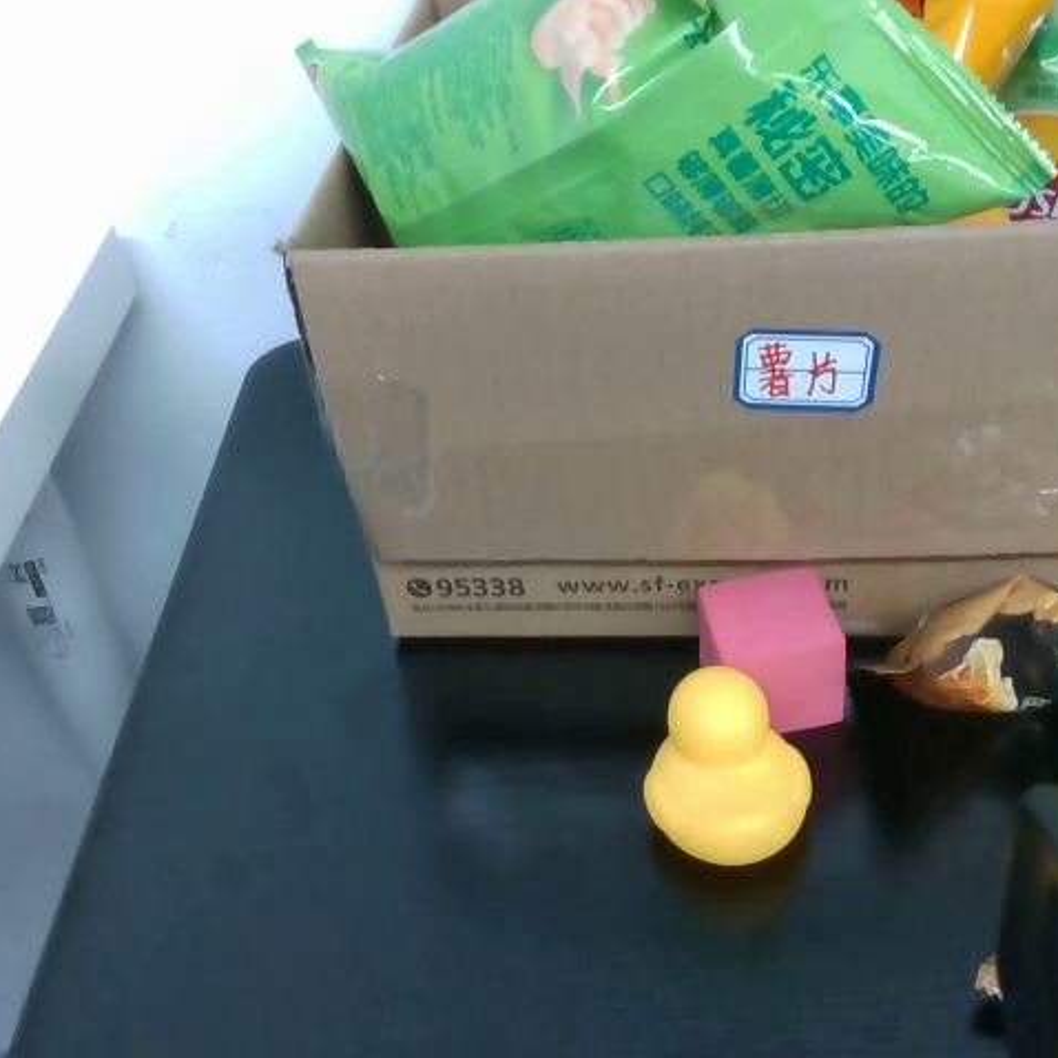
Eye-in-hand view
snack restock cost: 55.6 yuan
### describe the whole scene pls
An open cardboard box filled with snack bags stands on a dark tabletop, with a blue-bordered label on its front. A pink block and a yellow duck toy are in front of the box, and a crumpled brown item lies to the right. The area to the left of the table is bright white.

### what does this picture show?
A cardboard box of green and other colorful snack bags sits on a dark table, with a yellow duck toy and a pink block in front of it.

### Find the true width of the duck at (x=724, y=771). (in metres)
0.044

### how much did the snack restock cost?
The snack restock cost 55.6 yuan.

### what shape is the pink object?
A cube

